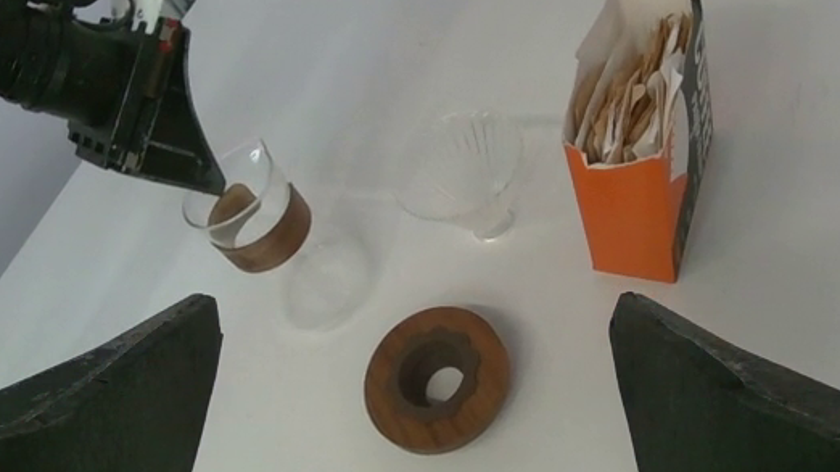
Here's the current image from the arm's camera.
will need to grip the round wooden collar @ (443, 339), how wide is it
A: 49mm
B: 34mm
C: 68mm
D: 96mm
D
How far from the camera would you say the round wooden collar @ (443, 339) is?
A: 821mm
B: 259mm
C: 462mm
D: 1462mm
C
